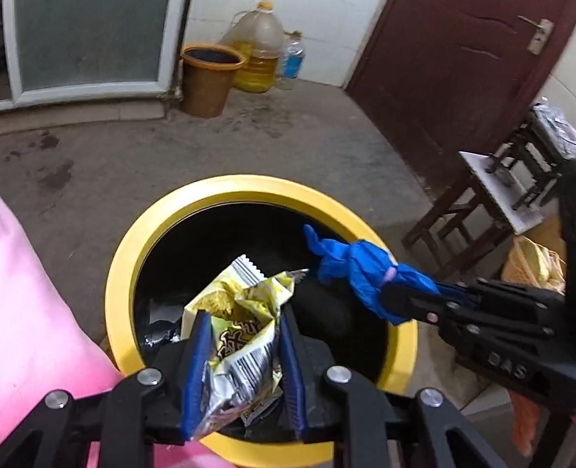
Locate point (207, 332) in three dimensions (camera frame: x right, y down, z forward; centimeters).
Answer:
(-2.9, 3.6, 10.5)

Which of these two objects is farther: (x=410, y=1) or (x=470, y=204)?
(x=410, y=1)

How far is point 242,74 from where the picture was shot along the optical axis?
1.39m

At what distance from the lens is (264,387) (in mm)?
100

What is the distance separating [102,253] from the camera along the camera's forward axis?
0.69 meters

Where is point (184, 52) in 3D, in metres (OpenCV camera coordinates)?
(-0.392, -0.745, 1.045)

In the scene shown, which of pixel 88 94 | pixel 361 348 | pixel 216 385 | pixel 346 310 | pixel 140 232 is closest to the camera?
pixel 216 385

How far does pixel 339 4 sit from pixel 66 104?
4.960 ft

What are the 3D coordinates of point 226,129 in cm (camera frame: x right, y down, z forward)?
(-23.9, -42.5, 118.5)

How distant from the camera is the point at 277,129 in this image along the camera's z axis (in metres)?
1.31

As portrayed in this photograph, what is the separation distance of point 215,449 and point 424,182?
5.096 feet

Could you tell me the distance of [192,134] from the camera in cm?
109.3

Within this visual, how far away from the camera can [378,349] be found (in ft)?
0.89

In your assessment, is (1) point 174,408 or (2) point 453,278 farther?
(2) point 453,278

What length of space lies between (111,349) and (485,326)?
0.722 feet

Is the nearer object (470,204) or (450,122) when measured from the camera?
(470,204)

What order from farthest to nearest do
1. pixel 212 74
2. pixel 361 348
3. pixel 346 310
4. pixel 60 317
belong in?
pixel 212 74 → pixel 346 310 → pixel 361 348 → pixel 60 317

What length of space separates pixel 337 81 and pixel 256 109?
824mm

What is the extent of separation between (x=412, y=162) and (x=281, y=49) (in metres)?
0.89

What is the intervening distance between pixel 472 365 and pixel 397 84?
1747 mm

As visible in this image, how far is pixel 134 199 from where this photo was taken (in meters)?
0.83

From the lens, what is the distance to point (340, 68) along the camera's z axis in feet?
5.86

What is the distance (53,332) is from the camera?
5.05 inches
